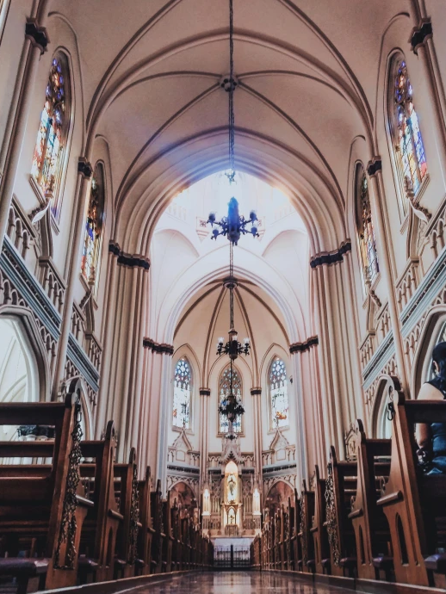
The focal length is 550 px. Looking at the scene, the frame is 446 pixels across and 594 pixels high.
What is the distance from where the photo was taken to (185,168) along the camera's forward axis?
1562 cm

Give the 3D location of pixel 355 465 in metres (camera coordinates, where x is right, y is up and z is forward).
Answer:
(1.41, -1.80, 5.86)

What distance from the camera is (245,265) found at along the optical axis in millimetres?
22865

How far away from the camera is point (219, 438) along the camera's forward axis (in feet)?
88.1

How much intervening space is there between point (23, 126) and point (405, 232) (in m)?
6.80

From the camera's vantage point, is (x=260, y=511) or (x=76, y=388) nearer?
(x=76, y=388)

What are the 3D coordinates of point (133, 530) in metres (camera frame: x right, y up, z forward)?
(-0.91, -2.40, 5.66)

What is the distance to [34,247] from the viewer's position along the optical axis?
9071 millimetres

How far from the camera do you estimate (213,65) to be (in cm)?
1340

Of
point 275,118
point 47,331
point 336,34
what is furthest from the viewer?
point 275,118

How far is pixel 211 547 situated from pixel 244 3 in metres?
19.2

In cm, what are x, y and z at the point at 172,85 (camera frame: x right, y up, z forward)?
(-125, 526, 1357)

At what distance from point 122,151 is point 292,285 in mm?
9956

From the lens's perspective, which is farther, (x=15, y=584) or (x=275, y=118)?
(x=275, y=118)

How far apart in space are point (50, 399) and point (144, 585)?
446 centimetres

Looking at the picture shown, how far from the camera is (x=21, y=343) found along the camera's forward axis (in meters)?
9.01

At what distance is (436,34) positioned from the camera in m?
8.69

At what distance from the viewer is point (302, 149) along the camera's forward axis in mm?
14975

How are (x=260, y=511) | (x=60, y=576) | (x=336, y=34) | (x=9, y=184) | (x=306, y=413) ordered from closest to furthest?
(x=60, y=576)
(x=9, y=184)
(x=336, y=34)
(x=306, y=413)
(x=260, y=511)

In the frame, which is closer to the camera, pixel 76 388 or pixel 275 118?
pixel 76 388

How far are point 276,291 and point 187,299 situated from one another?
3677 millimetres

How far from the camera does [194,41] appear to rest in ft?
40.4

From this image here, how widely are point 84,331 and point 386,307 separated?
21.0ft
